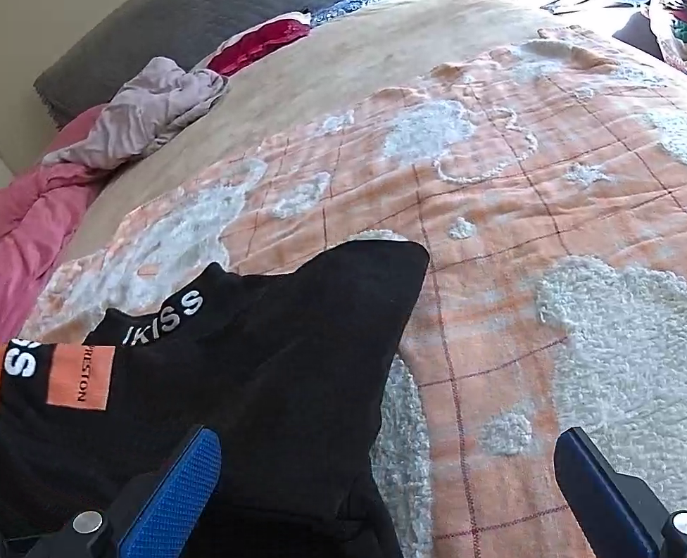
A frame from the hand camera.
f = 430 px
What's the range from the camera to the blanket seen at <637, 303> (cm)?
17.1
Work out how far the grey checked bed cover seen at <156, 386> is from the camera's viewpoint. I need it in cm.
grey checked bed cover not visible
